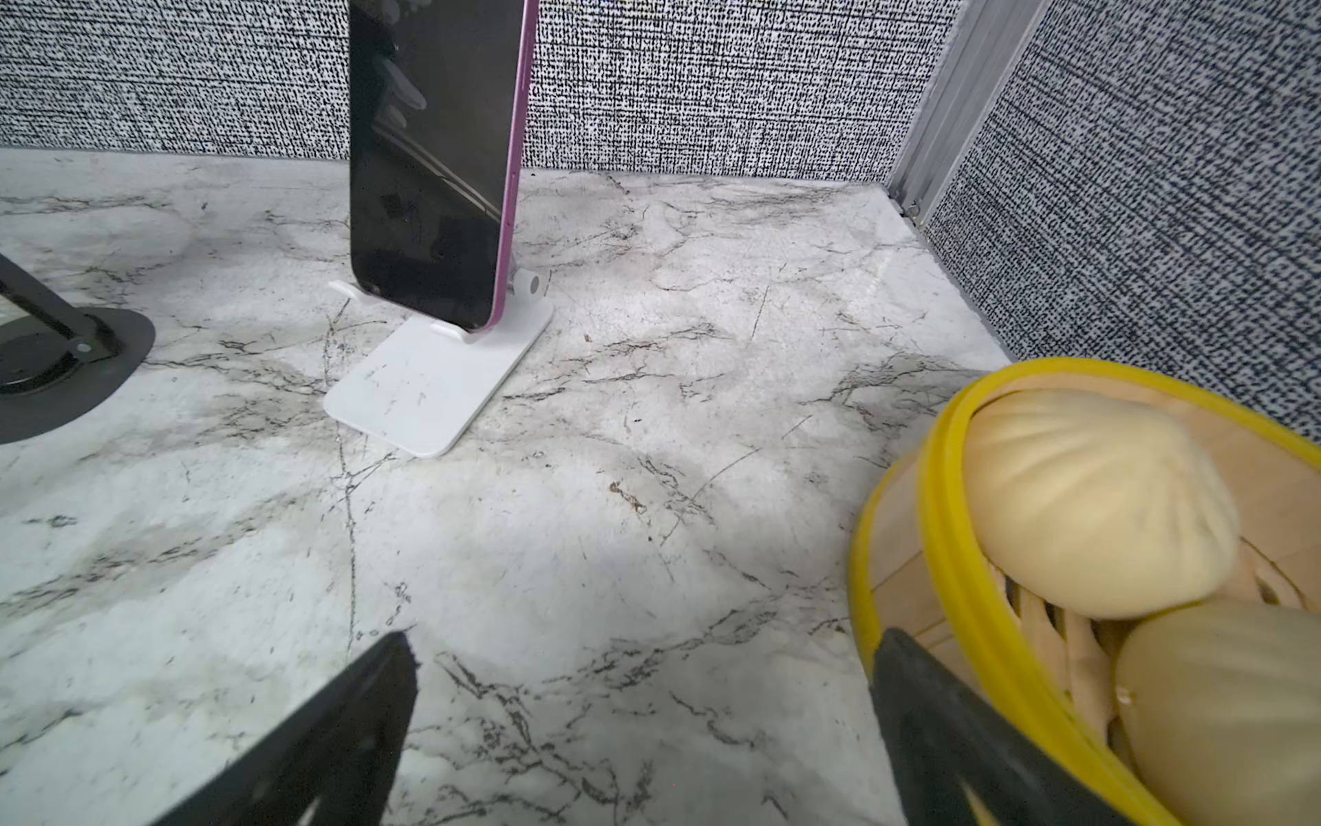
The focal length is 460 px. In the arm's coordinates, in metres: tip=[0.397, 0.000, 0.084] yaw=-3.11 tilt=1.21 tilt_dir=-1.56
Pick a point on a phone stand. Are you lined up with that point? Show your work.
Phone stand: pixel (420, 388)
Going straight down, the gripper lands at: (621, 730)
Error right in the image ≈ -0.098 m
Error up in the image ≈ 0.124 m
Image right, in the arm's axes = (cos(yaw), sin(yaw)) = (cos(-3.11), sin(-3.11)) = (-1.000, -0.032)
Image up, in the arm's axes = (-sin(yaw), cos(yaw)) = (0.032, -1.000)
Move = error right · image right + error up · image up = -0.098 · (-1.000, -0.032) + 0.124 · (0.032, -1.000) = (0.102, -0.121) m
Goal = tip + move = (0.397, 0.000) + (0.102, -0.121) = (0.499, -0.121) m
Distance to move = √(0.102² + (-0.121)²) = 0.158 m
Lined up (within 0.02 m)? 0.158 ≥ 0.02, so no
